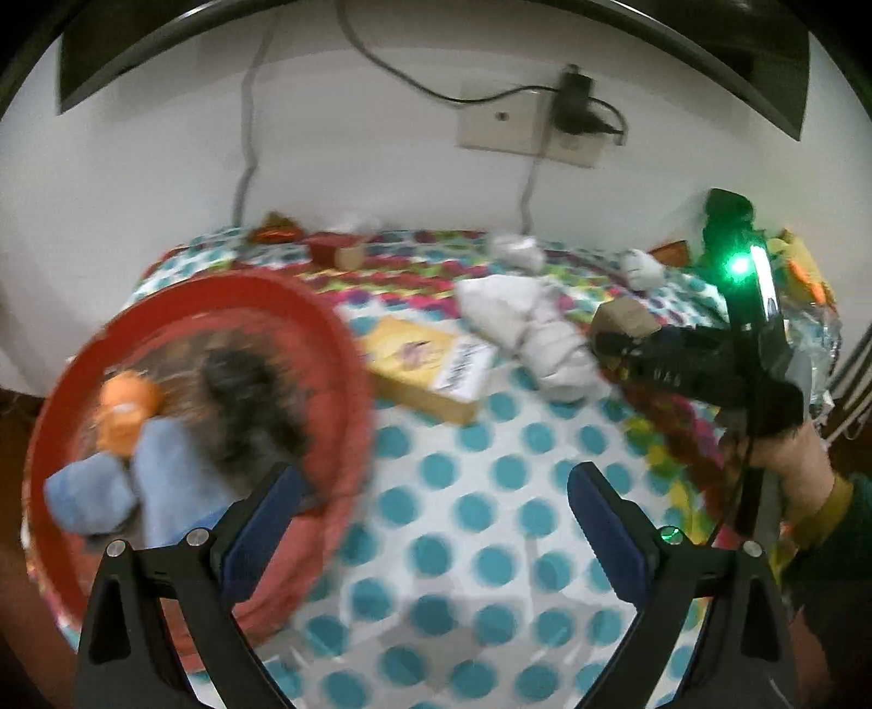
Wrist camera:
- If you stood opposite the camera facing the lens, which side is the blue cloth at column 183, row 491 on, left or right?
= right
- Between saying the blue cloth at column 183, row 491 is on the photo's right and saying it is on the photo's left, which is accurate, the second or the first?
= the second
